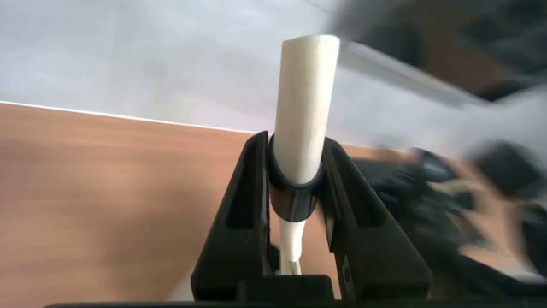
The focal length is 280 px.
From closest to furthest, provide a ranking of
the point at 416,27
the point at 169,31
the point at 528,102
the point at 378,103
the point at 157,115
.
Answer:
the point at 416,27, the point at 169,31, the point at 157,115, the point at 378,103, the point at 528,102

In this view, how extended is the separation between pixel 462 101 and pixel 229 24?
40.85 inches

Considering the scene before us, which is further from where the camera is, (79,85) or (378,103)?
(378,103)

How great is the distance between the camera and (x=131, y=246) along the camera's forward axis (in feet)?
1.50

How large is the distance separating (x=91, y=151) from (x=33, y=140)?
0.09 meters

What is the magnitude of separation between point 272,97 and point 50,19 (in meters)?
0.49

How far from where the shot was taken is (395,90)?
93.5 centimetres

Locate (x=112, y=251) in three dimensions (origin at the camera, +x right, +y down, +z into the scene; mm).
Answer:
(-259, 154, 438)

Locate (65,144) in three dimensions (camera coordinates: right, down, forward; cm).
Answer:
(-39.4, -2.3, 51.5)

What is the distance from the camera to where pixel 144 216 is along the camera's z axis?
1.652 feet

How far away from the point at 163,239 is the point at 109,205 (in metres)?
0.11

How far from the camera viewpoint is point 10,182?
42.7 cm

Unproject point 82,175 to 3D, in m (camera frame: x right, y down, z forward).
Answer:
(-0.346, 0.035, 0.492)

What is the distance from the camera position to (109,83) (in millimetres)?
578

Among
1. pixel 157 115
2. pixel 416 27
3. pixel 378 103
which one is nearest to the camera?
pixel 416 27

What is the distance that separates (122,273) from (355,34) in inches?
28.04

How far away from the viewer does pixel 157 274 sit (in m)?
0.45

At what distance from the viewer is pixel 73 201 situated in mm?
457

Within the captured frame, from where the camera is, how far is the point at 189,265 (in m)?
0.49

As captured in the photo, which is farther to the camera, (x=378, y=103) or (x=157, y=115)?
(x=378, y=103)

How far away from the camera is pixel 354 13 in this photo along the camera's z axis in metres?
0.64

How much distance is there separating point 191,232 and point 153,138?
0.24m

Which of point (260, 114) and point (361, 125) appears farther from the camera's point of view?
point (361, 125)
